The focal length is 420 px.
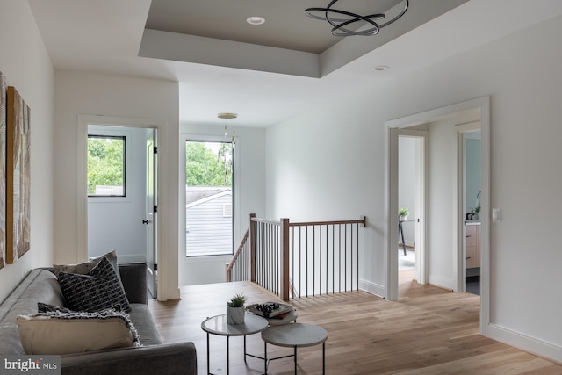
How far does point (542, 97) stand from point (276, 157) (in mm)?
5223

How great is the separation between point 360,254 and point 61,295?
3.75 metres

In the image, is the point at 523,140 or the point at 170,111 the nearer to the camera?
the point at 523,140

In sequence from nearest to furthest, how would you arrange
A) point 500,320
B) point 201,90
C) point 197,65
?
point 500,320 < point 197,65 < point 201,90

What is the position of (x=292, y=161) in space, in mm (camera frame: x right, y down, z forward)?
(207, -460, 7320)

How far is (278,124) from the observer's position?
7.84 metres

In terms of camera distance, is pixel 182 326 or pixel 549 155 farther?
pixel 182 326

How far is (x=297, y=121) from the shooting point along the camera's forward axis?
23.3 ft

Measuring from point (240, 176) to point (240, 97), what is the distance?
9.14 ft

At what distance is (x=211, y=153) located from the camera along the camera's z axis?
26.4ft

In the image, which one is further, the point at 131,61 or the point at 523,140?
the point at 131,61

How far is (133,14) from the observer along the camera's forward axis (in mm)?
3068

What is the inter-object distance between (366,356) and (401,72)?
115 inches

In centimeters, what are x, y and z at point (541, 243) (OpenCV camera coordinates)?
(202, 44, 325)

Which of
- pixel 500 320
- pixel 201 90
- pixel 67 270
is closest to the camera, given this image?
pixel 67 270

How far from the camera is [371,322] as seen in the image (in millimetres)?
4066

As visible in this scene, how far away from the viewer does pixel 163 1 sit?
11.3 feet

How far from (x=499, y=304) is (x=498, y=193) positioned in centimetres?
95

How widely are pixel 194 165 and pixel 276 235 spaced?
119 inches

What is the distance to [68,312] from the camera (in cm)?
201

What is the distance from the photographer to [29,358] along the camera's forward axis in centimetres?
144

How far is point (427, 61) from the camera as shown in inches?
163

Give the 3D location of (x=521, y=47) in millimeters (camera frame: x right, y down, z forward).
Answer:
(1938, -1127, 3379)
